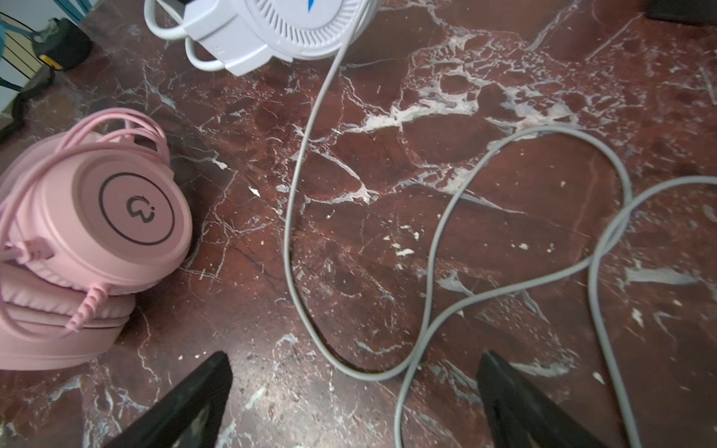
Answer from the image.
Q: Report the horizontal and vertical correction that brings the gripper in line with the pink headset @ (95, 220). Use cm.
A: Just 15 cm to the left and 2 cm up.
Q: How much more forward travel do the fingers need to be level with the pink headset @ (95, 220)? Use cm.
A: 8 cm more.
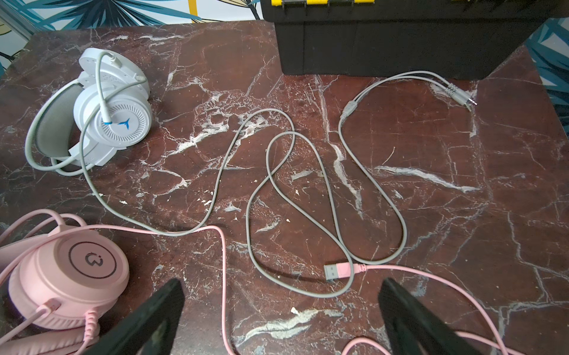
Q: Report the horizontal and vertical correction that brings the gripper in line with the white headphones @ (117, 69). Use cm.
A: Just 25 cm to the left and 8 cm up.
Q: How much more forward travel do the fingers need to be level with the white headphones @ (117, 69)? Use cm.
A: 29 cm more.
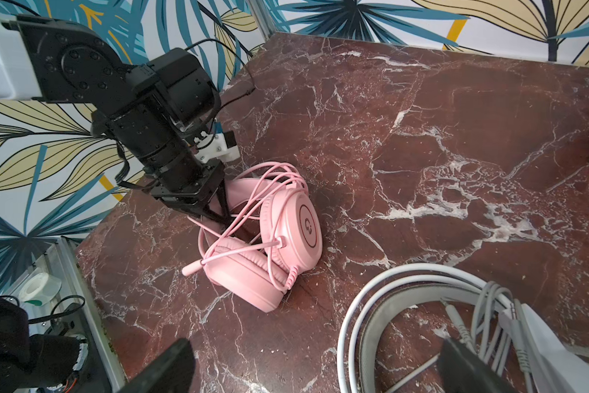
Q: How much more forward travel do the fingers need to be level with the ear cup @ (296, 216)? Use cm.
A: 18 cm more.
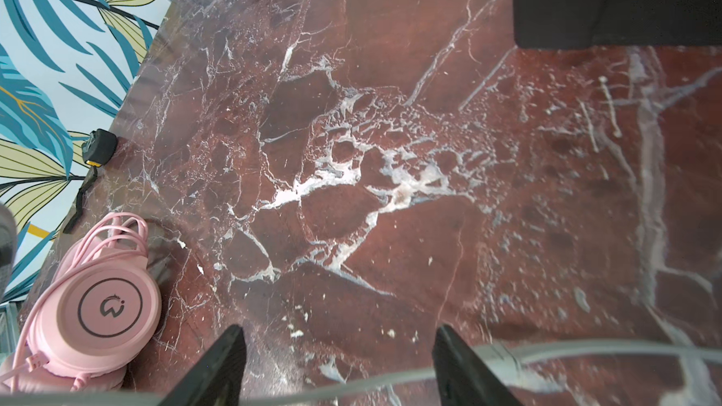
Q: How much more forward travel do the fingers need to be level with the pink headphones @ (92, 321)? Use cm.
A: 11 cm more.
